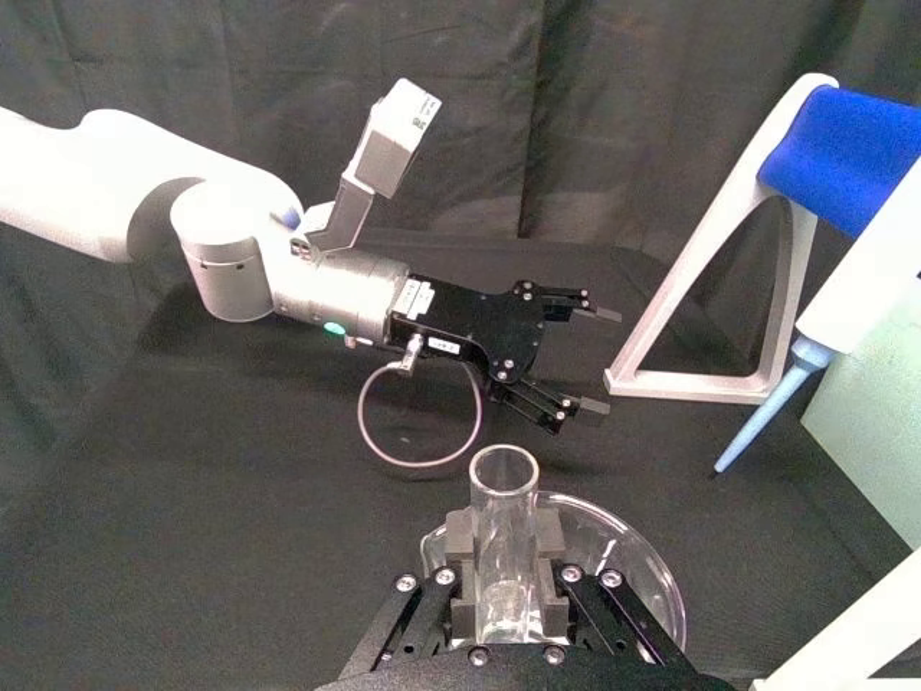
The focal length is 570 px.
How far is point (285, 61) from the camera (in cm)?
68.3
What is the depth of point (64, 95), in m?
0.729
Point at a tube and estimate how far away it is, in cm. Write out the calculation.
Location: (504, 471)
Opposite edges: (474, 544), (536, 544)
Span in the image = 536 - 474 = 62 px
Actual span ≈ 1.6 cm
Depth = focal length · actual span / span in the image = 570 · 1.6 / 62 = 14.7 cm
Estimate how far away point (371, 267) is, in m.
0.367
